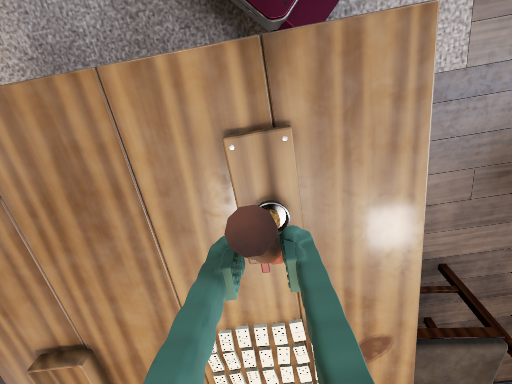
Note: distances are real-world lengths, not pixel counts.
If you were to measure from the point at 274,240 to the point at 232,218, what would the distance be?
0.070ft

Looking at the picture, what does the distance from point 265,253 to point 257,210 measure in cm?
2.0

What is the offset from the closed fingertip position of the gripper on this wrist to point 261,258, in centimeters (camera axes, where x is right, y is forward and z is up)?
(-0.1, -2.8, 0.2)

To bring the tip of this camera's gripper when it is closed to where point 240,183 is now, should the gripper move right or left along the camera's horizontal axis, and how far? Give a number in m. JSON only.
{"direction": "left", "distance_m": 0.027}

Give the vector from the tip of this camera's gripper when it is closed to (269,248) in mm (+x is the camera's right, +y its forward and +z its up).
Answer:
(2, -49, 12)

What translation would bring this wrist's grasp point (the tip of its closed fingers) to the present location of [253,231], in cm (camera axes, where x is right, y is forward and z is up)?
(-0.5, -4.7, 1.9)

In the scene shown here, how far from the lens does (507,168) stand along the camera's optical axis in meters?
1.20

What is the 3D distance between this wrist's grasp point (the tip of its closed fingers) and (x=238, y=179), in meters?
0.25

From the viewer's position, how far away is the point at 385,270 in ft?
1.62

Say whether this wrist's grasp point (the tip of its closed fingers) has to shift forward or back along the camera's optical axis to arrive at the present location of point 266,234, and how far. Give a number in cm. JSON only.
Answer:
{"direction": "back", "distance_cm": 4.8}

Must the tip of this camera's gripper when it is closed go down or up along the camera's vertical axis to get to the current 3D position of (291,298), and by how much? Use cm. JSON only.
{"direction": "down", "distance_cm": 16.4}

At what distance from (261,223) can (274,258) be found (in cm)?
7.4

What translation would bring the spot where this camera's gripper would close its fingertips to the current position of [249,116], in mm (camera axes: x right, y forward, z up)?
(-13, 224, 144)

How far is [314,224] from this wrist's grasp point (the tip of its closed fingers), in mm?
305

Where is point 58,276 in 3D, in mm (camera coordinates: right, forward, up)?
(-360, 504, -154)

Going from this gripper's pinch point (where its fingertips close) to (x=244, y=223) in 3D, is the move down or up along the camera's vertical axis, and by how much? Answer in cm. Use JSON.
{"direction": "up", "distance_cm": 2.2}

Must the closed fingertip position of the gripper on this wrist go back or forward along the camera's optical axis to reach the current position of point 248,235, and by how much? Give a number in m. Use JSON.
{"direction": "back", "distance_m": 0.047}

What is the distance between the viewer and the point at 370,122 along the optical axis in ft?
1.30

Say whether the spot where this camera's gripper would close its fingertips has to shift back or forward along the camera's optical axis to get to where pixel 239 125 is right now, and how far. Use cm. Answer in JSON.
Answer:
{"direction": "forward", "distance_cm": 22.9}

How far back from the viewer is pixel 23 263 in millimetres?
493
